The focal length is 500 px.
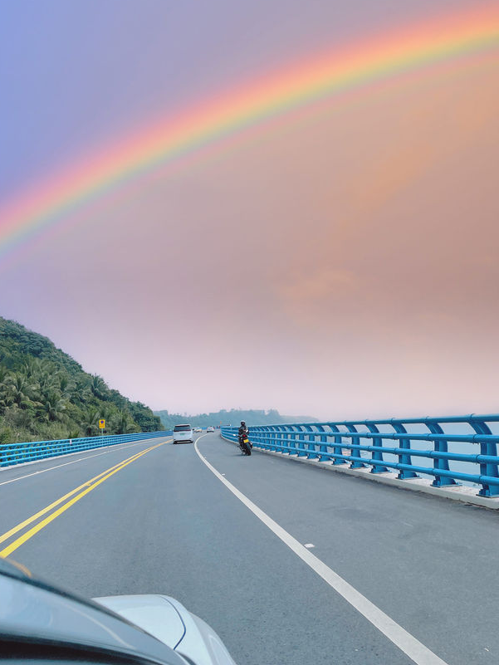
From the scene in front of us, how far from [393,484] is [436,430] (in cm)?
213

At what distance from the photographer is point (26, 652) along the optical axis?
3.44 ft

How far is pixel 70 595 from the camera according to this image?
1375mm

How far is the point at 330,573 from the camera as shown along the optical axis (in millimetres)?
5082

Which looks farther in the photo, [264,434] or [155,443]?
[155,443]

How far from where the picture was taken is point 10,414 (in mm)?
58288

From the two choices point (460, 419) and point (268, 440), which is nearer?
point (460, 419)

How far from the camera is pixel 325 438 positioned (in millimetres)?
18218

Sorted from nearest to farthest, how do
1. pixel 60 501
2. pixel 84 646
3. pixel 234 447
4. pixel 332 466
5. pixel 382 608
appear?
pixel 84 646, pixel 382 608, pixel 60 501, pixel 332 466, pixel 234 447

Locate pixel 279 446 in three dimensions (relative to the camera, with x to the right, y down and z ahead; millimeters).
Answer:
(1492, 5698, 25099)

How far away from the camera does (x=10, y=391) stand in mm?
61948

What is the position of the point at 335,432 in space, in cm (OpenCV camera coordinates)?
(273, 319, 1606)

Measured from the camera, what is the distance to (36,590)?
1.27m

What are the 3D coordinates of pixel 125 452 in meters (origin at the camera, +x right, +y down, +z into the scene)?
(-8.24, 8.04, 33.42)

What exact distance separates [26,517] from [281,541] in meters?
5.31

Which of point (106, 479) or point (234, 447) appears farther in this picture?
point (234, 447)

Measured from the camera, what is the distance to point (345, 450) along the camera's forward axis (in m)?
16.5

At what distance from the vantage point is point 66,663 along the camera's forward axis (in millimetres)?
1109

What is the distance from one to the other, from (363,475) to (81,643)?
12.5 meters

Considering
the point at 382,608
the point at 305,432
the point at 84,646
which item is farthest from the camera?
the point at 305,432

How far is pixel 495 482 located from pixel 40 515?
7.95 meters

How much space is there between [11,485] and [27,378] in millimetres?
59223

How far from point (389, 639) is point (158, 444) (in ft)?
155
